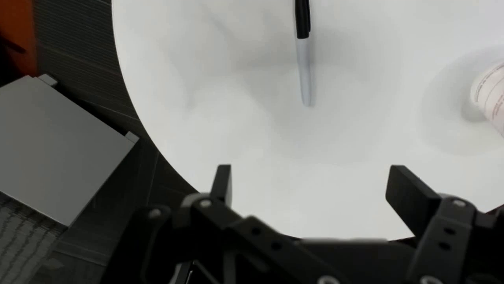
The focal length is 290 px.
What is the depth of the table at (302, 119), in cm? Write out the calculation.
Real span ≈ 46.3 cm
Endpoints: (141, 119), (483, 119)
Apparent span = 483 - 141 = 342 px
Depth = focal length · real span / apparent span = 290 · 46.3 / 342 = 39.3 cm
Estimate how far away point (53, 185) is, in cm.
99.7
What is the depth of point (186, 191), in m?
1.522
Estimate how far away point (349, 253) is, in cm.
9.1
